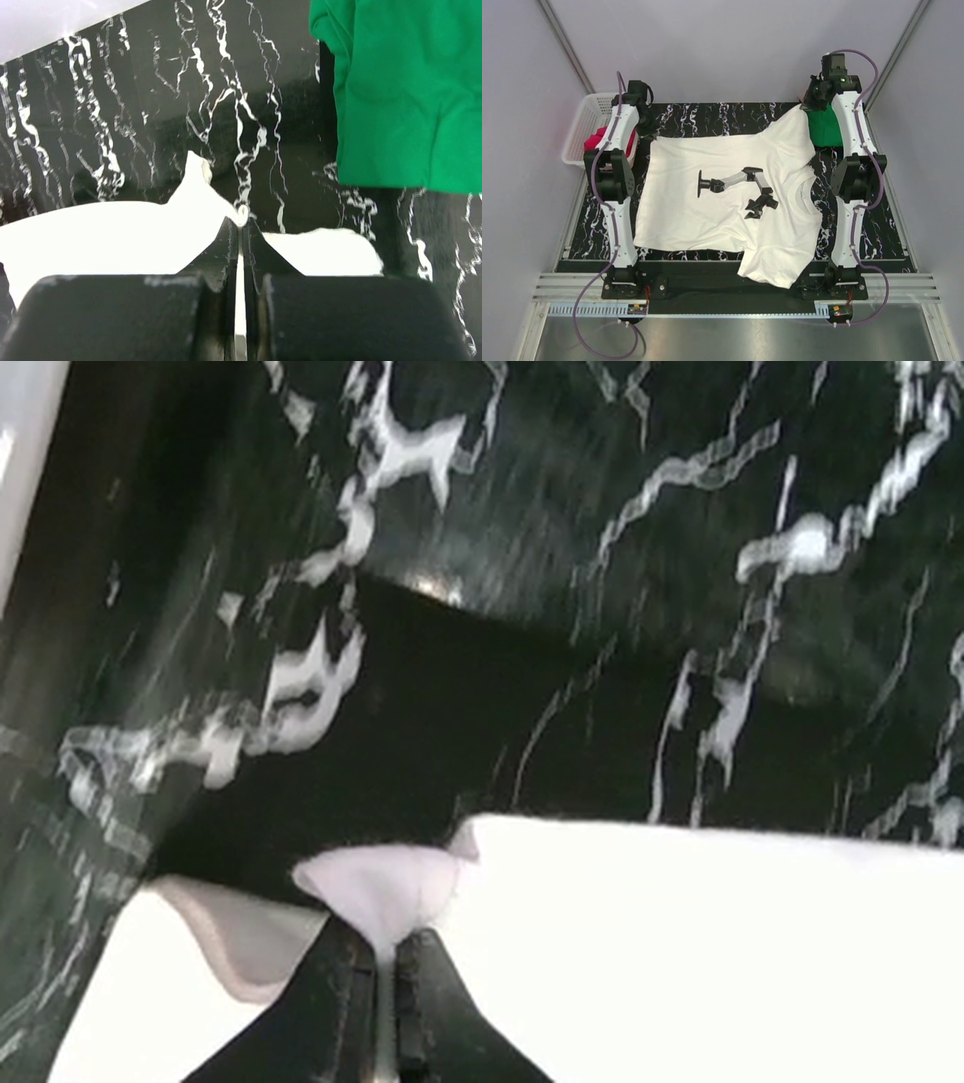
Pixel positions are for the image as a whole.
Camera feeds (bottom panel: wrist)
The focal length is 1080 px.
Depth-wise, of the surface at [445, 1064] and the surface at [645, 773], the nearer is the surface at [445, 1064].
Taking depth into account, the surface at [921, 367] and the surface at [196, 583] are 15 centimeters apart.
The image puts the surface at [921, 367] at a depth of 22 centimeters.
